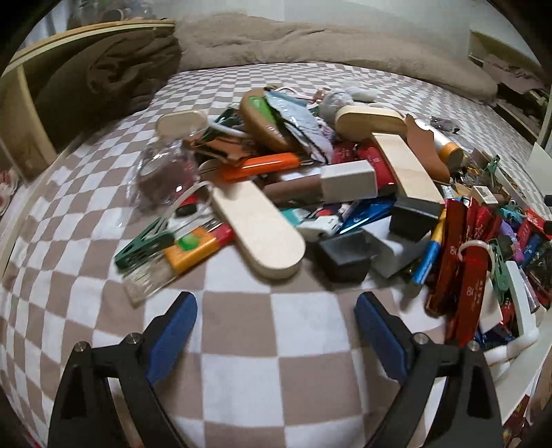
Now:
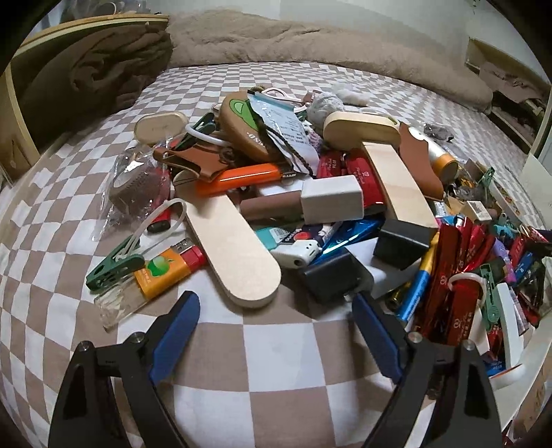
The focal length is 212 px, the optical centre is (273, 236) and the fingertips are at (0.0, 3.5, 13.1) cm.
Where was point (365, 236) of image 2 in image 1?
[380, 217]
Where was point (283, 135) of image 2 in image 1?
[299, 127]
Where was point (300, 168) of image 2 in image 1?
[317, 157]
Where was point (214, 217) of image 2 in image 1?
[240, 199]
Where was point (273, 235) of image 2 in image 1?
[296, 215]
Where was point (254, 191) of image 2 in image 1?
[275, 178]
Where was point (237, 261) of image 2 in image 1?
[264, 236]
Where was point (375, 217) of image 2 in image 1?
[388, 198]
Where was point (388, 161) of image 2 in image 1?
[396, 149]
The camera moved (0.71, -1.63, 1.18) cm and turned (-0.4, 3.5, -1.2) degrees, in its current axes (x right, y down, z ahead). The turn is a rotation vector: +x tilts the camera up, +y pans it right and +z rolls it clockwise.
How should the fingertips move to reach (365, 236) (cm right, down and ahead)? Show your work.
Same point in image 1: (380, 217)
Lens distortion: too large to triangulate
Depth by eye ≈ 13.9 cm
Right of the camera ≈ 6.4 cm
Down from the camera ≈ 0.0 cm
Offset = (right, down, depth) − fingertips = (6.4, 0.0, 13.9) − (0.0, 3.5, 13.1) = (6.4, -3.5, 0.8) cm
Would closing now pinch that exact spot? no
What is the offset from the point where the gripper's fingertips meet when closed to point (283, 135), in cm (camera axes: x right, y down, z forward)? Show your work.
Same point in image 1: (299, 127)
Lens distortion: too large to triangulate
Depth by eye ≈ 17.1 cm
Right of the camera ≈ 0.8 cm
Down from the camera ≈ -8.9 cm
Offset = (right, down, depth) − fingertips = (0.8, -8.9, 17.1) − (0.0, 3.5, 13.1) = (0.8, -12.4, 4.0) cm
Would closing now pinch that exact spot? no
